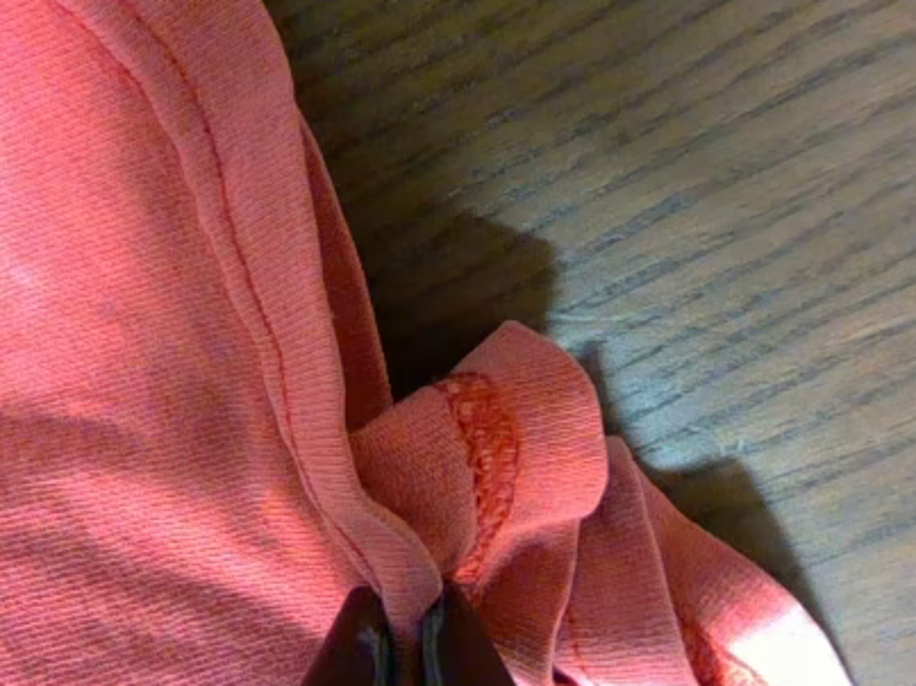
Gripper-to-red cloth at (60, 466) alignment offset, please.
47 mm left; 17 mm up
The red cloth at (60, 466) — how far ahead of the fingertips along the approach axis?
15 mm
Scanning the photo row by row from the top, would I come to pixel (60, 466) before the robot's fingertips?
yes
